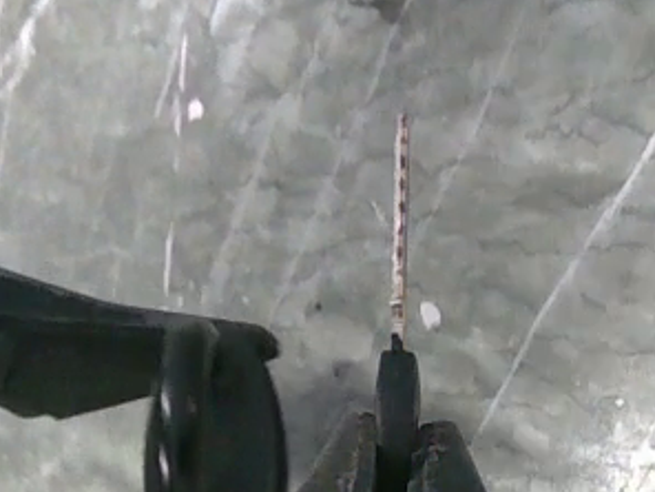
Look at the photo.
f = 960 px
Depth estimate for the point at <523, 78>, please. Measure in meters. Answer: 0.204
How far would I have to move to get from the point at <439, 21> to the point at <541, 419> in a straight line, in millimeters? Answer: 93
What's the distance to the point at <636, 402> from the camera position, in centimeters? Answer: 18.5
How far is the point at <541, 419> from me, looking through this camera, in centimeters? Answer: 20.4
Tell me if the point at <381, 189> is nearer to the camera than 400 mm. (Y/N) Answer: Y
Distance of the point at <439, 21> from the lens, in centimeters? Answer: 22.2
